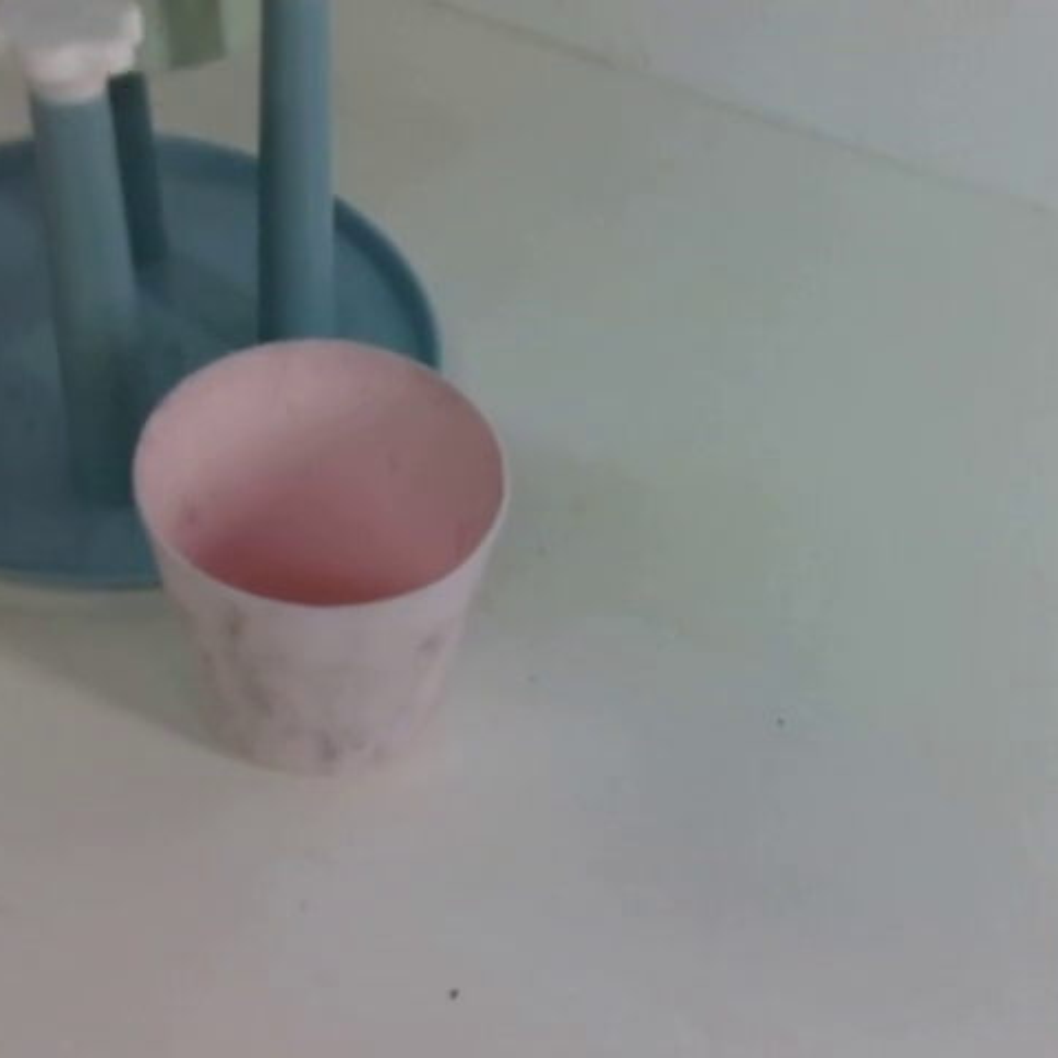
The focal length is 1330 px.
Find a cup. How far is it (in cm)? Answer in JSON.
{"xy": [320, 486], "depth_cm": 33.5}
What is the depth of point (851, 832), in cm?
36.3
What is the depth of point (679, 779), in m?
0.361
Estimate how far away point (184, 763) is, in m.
0.333
